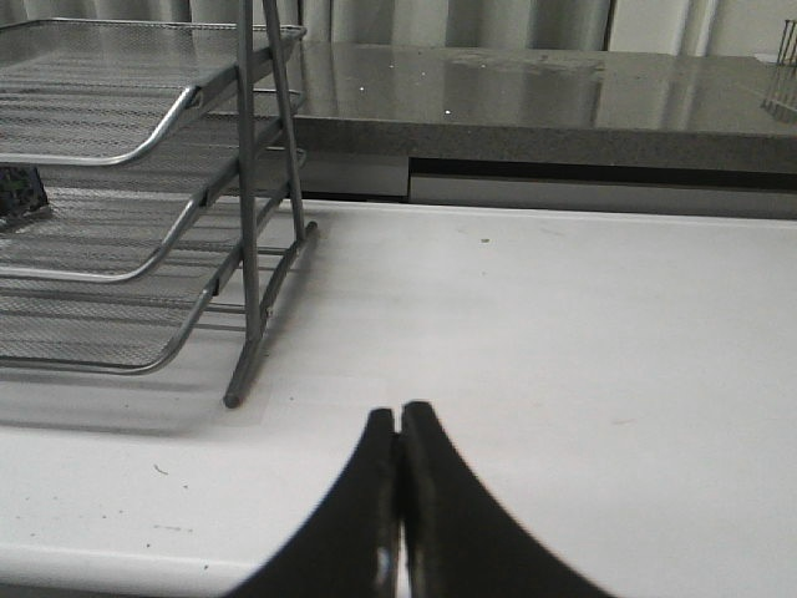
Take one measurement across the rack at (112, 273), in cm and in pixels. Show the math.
True size ≈ 24.4 cm
Opposite edges: (50, 203), (300, 203)
Size in pixels = 300 − 50 = 250 px
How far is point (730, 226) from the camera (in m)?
0.66
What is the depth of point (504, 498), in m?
0.33
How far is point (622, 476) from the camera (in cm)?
34.7
